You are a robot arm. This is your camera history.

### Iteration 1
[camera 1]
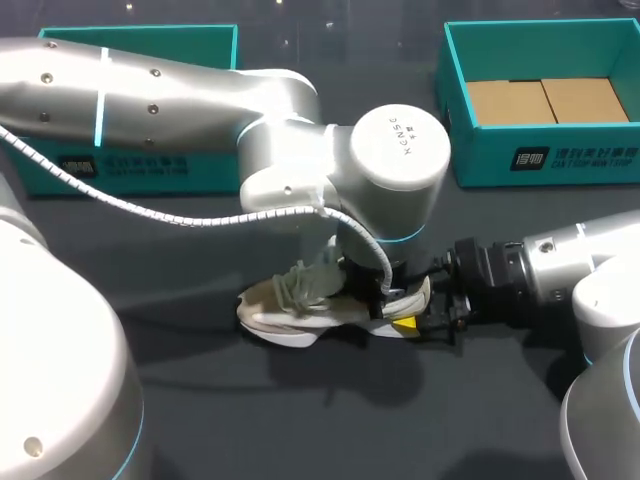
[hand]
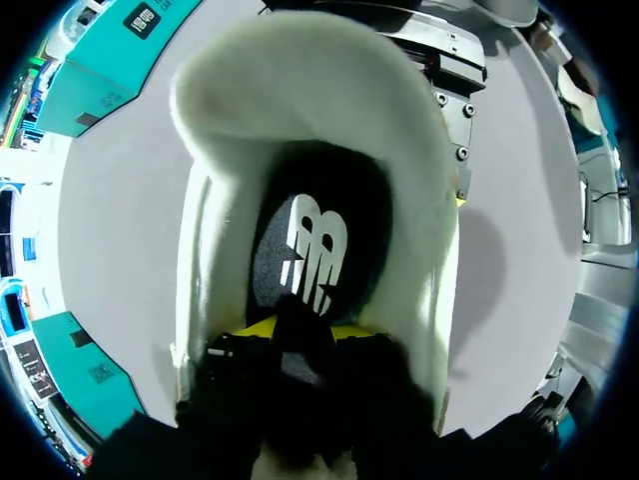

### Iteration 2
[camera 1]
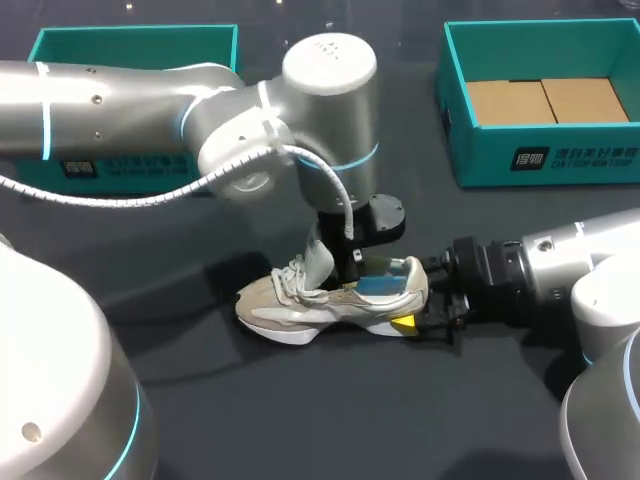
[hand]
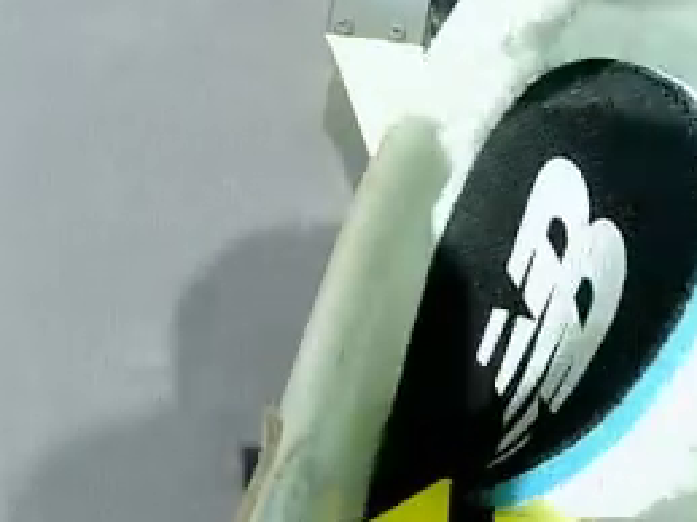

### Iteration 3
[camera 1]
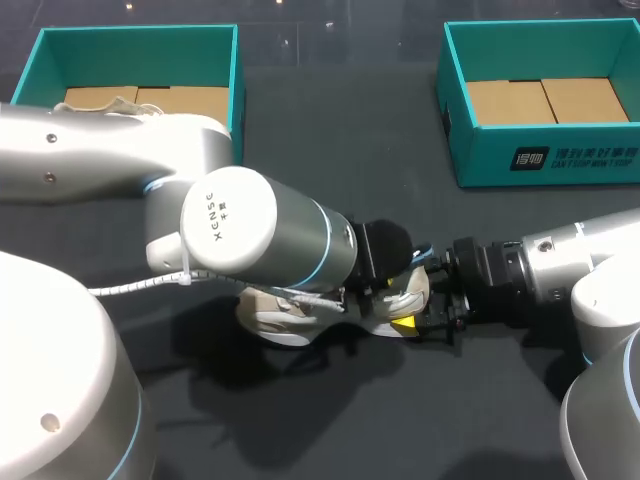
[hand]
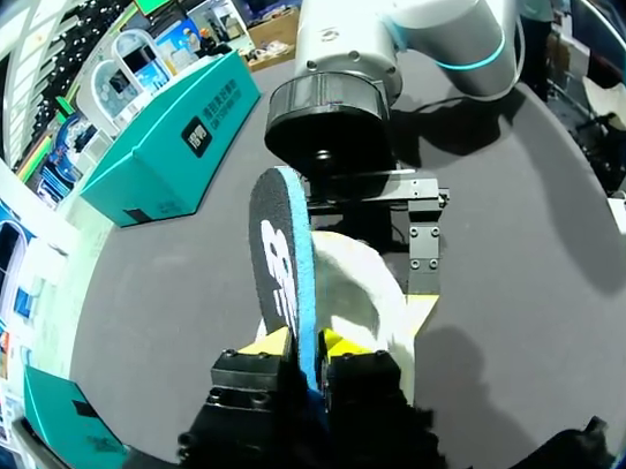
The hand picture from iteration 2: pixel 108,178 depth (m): 0.172
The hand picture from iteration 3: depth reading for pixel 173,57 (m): 3.945
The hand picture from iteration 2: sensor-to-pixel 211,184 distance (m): 0.166
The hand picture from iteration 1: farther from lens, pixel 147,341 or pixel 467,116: pixel 147,341
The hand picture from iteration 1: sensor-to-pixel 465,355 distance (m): 0.123
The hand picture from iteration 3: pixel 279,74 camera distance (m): 0.593
